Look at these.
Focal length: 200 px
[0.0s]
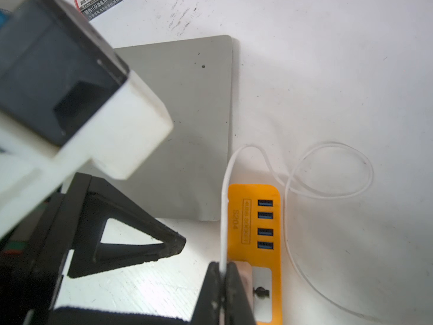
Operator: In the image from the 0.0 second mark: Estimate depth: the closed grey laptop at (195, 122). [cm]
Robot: 24.1
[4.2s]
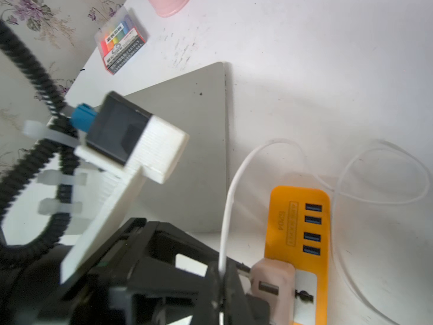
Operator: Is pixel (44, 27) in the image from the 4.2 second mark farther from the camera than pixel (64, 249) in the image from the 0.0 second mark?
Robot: yes
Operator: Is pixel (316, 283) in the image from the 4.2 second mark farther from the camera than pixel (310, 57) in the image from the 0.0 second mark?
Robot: no
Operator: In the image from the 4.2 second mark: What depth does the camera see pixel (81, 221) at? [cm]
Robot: 11.8
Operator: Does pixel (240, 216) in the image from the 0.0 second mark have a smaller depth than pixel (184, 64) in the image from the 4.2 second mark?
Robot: yes
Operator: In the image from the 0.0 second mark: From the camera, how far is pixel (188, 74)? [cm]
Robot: 26.7
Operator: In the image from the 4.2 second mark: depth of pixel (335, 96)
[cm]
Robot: 22.0
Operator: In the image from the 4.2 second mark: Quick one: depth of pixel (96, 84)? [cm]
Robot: 42.9
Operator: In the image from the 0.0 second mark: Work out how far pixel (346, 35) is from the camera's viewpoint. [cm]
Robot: 24.7
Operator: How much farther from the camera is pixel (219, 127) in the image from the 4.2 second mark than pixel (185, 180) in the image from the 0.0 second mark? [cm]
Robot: 4.1
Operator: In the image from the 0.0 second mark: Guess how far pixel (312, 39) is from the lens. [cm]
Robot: 25.4
